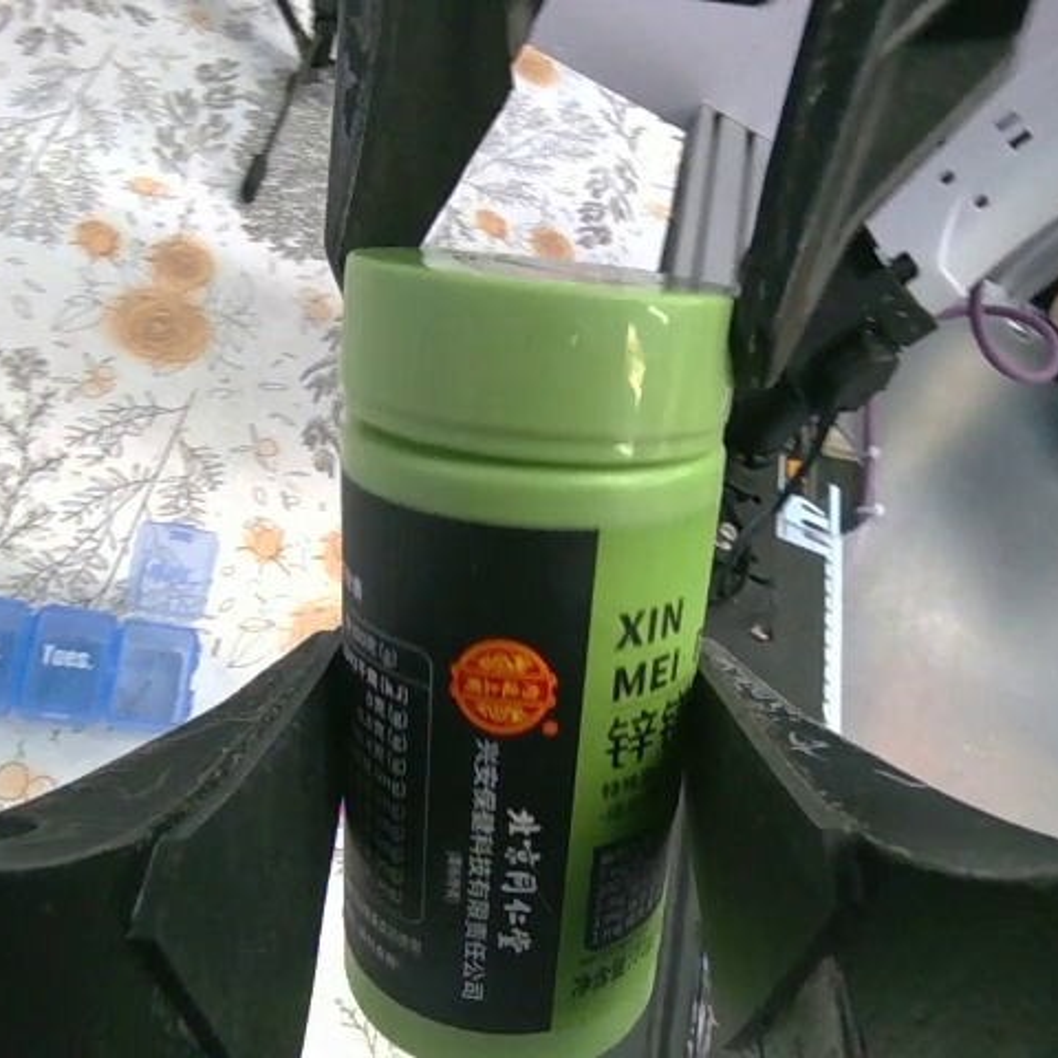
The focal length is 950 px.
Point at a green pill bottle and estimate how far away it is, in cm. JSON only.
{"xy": [532, 369], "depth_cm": 10.4}
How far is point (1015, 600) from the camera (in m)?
0.589
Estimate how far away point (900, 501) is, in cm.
59.1
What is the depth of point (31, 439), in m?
0.384
